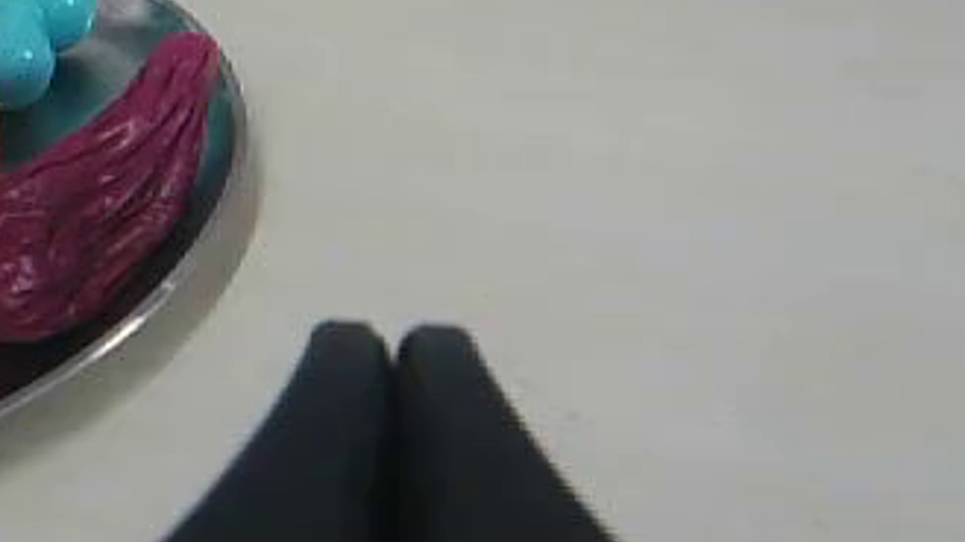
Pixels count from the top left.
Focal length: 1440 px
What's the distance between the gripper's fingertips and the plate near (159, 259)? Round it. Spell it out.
Twenty-eight centimetres
